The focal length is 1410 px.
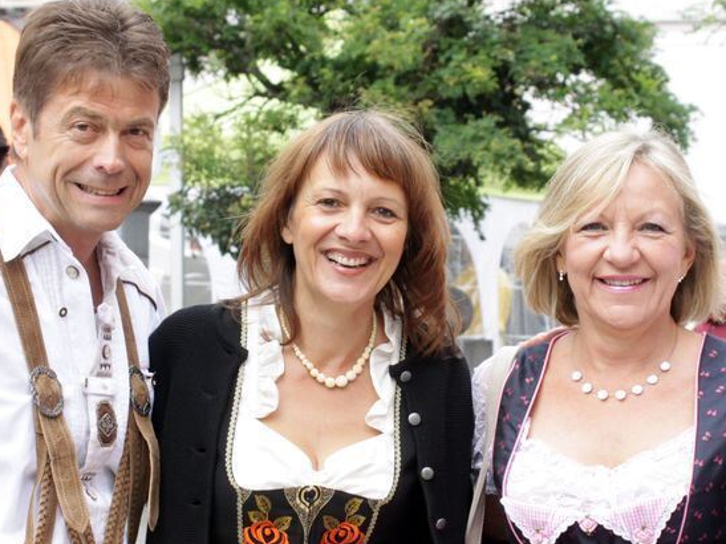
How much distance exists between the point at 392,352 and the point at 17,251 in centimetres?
79

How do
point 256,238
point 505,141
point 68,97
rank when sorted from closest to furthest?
point 68,97
point 256,238
point 505,141

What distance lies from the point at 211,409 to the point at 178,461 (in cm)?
11

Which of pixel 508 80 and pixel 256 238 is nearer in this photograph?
pixel 256 238

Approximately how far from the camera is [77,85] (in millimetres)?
2386

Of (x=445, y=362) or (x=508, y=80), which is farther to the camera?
(x=508, y=80)

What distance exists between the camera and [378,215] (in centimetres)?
269

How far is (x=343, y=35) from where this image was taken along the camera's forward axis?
8.72 meters

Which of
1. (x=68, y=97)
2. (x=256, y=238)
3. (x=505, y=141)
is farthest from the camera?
(x=505, y=141)

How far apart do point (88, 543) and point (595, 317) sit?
1.08 metres

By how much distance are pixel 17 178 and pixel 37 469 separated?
20.3 inches

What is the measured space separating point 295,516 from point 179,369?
36cm

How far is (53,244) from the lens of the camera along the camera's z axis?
7.89 ft

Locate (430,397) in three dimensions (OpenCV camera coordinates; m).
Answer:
(0.13, 0.24, 2.71)

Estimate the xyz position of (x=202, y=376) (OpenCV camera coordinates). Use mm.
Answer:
(-302, 196, 2658)

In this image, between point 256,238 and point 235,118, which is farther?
point 235,118

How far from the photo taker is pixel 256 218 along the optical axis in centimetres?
283

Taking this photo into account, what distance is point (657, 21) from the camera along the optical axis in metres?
14.2

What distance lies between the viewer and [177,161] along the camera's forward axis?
31.0ft

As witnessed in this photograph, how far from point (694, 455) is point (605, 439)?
7.0 inches

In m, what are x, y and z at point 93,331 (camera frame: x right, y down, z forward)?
(-0.46, 0.10, 2.43)

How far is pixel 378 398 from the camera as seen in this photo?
2710 millimetres

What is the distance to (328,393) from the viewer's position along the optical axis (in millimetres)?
2709
